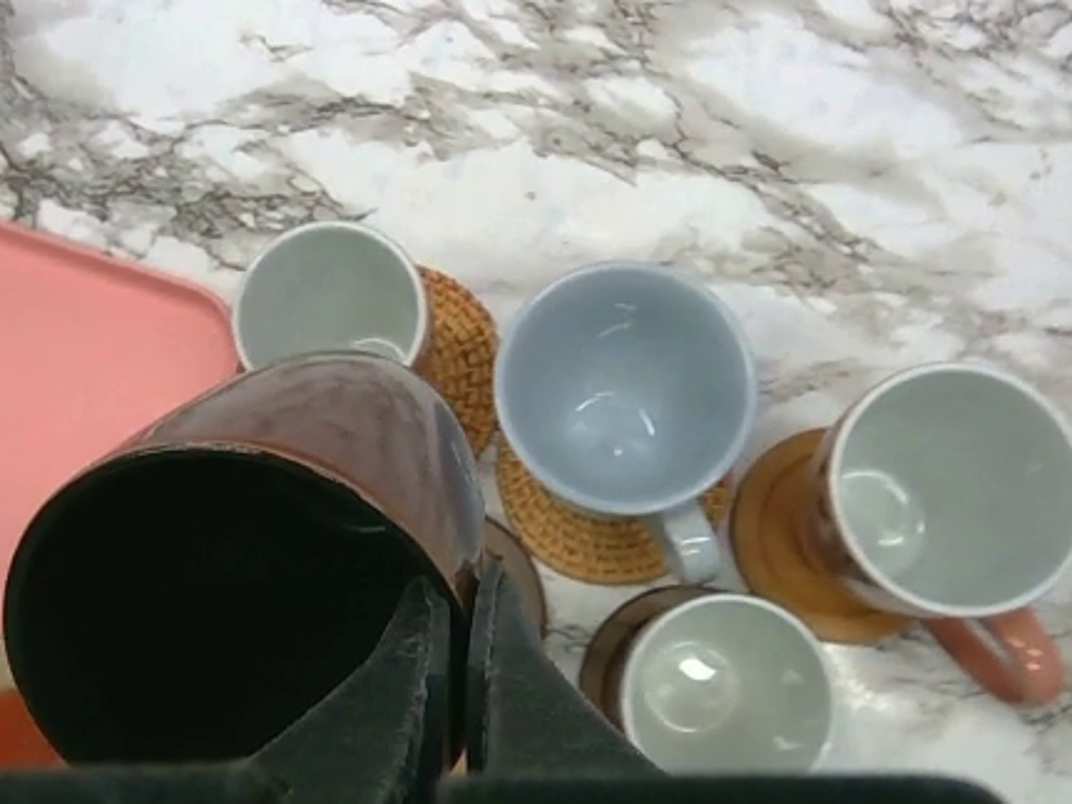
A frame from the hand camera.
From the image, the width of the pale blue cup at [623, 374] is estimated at 3.3 inches.
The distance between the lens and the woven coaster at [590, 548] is 16.0 inches.
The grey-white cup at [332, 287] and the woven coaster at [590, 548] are 5.8 inches apart.
